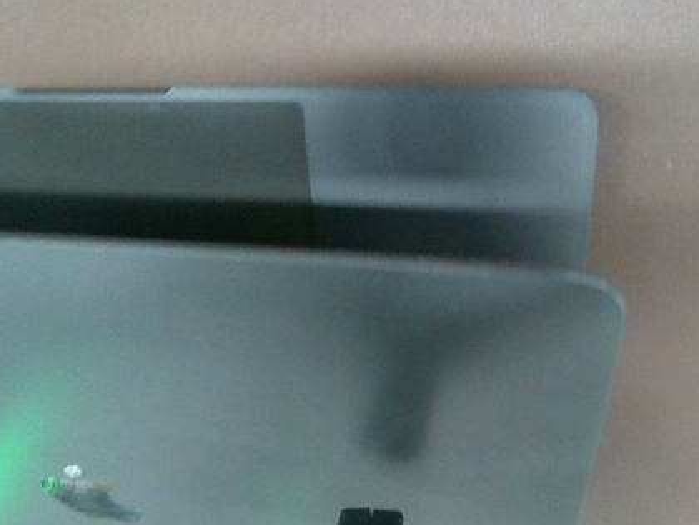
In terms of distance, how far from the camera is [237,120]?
19.7 cm

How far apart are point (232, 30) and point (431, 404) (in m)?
0.123

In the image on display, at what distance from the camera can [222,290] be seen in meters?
0.154

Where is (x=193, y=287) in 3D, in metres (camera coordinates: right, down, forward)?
(-0.036, 0.006, 0.155)

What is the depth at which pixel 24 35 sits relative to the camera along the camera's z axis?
0.710 feet

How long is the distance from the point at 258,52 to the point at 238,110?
0.061 ft

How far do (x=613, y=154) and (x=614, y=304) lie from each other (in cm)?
6.8

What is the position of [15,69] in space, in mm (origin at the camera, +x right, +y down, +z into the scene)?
(-105, -61, 221)

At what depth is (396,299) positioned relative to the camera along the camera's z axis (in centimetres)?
14.3

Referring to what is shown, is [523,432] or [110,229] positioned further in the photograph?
[110,229]

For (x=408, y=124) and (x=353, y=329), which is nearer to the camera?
(x=353, y=329)

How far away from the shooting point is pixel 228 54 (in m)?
0.201

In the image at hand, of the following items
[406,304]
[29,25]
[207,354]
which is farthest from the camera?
[29,25]

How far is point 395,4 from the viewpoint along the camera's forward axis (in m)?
0.184

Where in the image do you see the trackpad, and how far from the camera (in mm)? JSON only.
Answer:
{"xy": [115, 152], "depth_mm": 213}

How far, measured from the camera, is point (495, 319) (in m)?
0.138

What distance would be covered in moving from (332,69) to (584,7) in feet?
0.237

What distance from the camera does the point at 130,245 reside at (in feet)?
0.511
